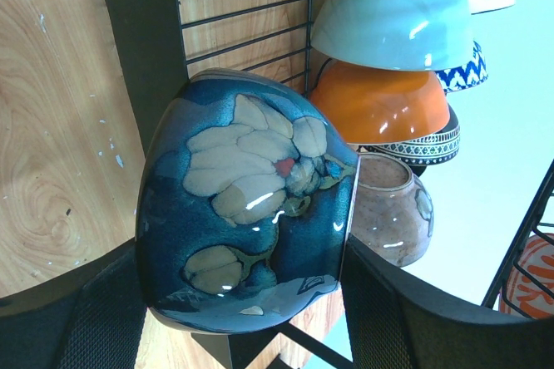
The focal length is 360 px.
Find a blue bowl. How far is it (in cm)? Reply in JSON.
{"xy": [250, 174], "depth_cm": 10.3}
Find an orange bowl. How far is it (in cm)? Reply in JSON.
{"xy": [383, 105], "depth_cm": 25.6}
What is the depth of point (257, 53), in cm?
26.4
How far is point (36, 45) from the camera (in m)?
0.155
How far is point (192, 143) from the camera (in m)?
0.104
